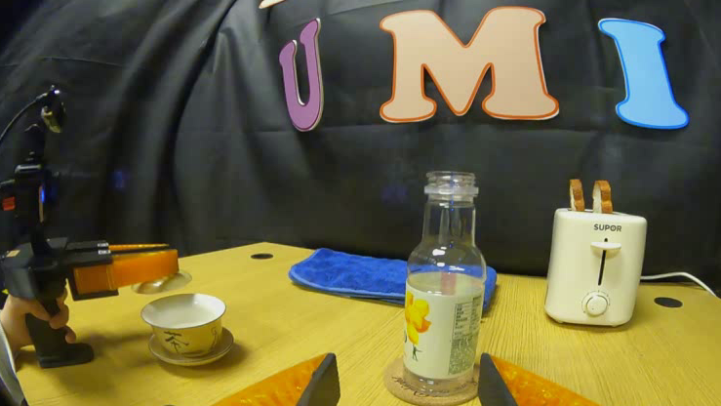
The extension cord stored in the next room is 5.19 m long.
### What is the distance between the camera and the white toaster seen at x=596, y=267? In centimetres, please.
approximately 29.1 centimeters

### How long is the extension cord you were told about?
5.19 m

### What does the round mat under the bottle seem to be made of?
cork

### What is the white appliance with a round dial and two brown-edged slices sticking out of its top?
a toaster

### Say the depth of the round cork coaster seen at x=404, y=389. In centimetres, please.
approximately 21.4 centimeters

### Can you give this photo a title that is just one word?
Tabletop

